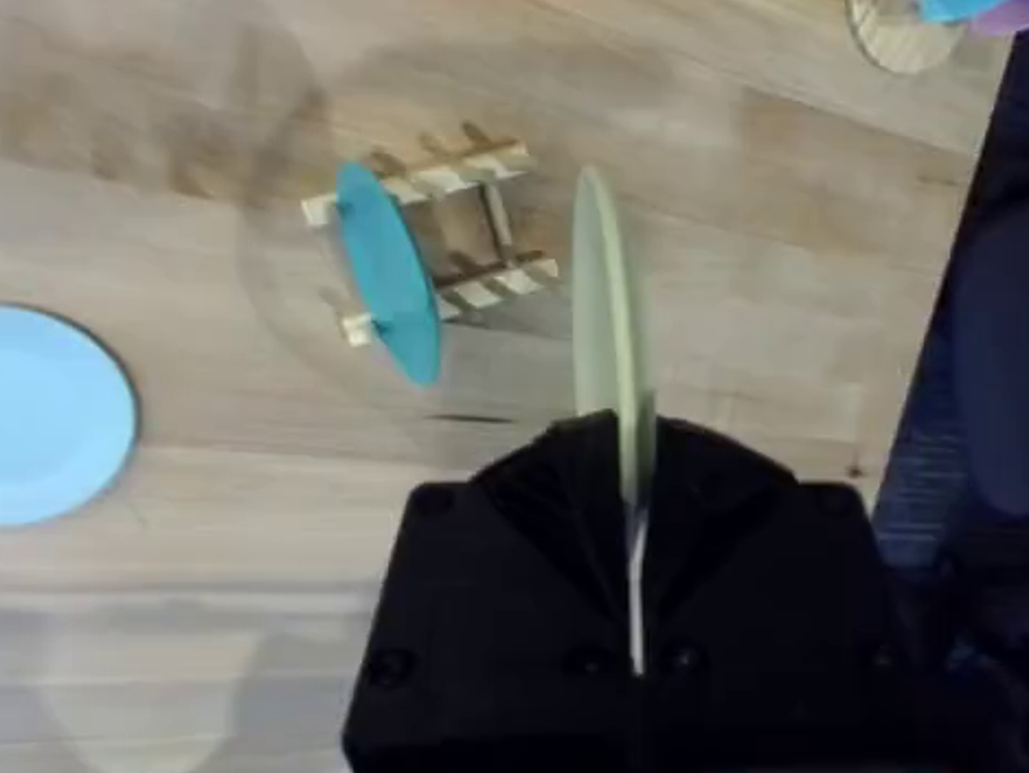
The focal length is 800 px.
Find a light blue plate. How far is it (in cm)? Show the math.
Location: (25, 398)
Opposite edges: (25, 310), (25, 523)
Apparent size = 523 - 310 = 213 px
Actual size: about 11.1 cm
Depth = focal length * actual size / apparent size = 800 * 11.1 / 213 = 41.7 cm
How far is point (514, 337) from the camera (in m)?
0.495
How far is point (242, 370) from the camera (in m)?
0.441
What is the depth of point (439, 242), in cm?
46.5
